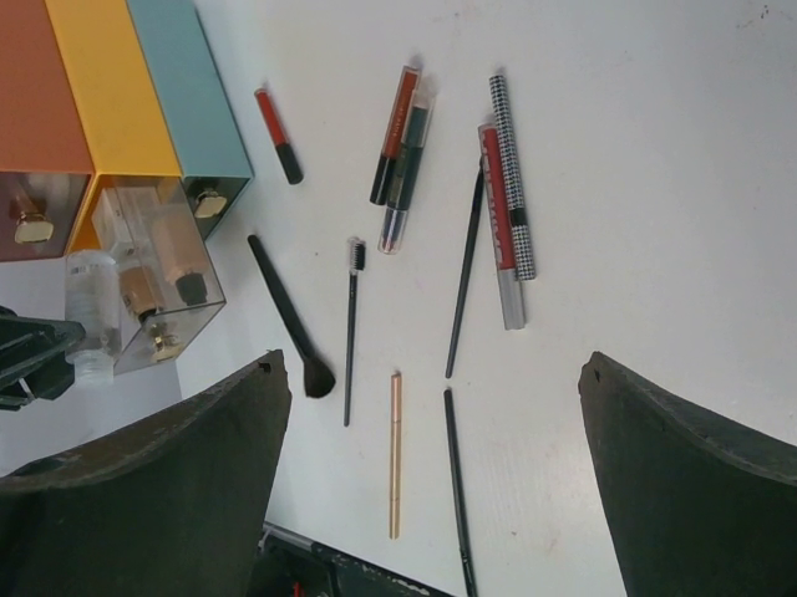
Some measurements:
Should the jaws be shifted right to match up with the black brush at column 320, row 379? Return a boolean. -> False
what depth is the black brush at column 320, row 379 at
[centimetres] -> 50.5
